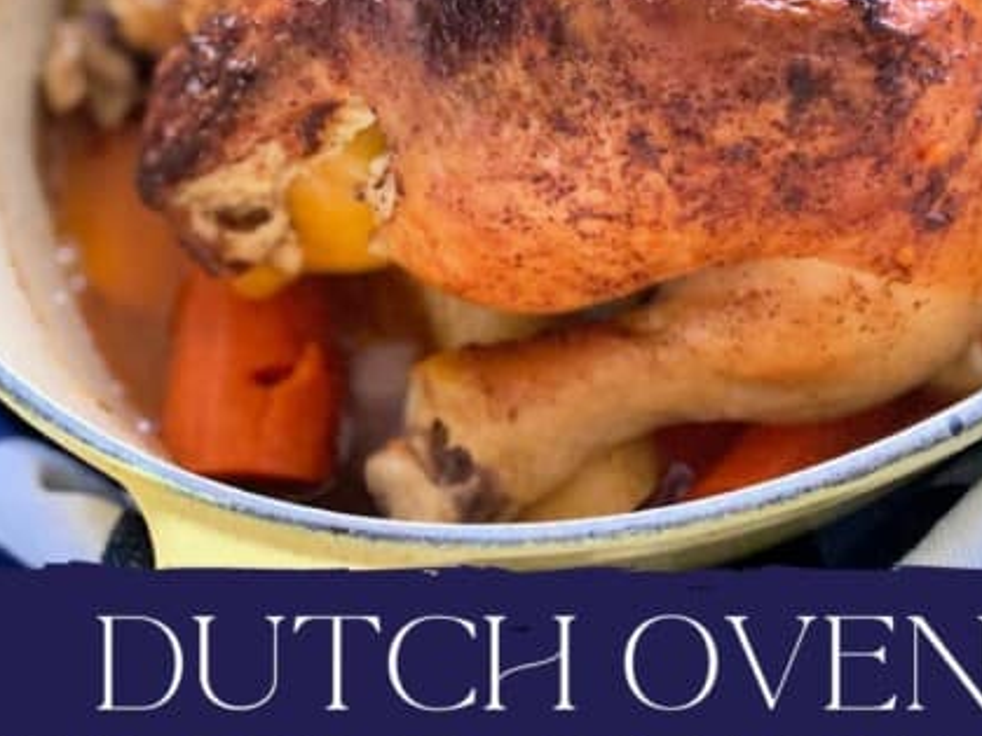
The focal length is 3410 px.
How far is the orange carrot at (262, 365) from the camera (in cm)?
69.6
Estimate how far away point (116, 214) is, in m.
0.731
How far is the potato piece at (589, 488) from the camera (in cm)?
66.1
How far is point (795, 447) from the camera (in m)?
0.659
